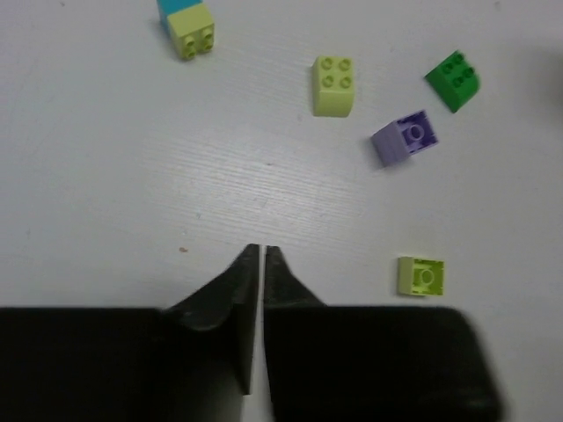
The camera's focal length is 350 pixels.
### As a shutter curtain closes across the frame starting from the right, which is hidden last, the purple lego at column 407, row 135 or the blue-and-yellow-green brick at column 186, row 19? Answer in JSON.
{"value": "the blue-and-yellow-green brick"}

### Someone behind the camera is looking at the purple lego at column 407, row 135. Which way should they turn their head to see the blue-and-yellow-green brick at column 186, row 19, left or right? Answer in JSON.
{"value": "left"}

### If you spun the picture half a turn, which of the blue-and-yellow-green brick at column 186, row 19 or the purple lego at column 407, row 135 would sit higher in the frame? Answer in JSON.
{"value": "the purple lego"}

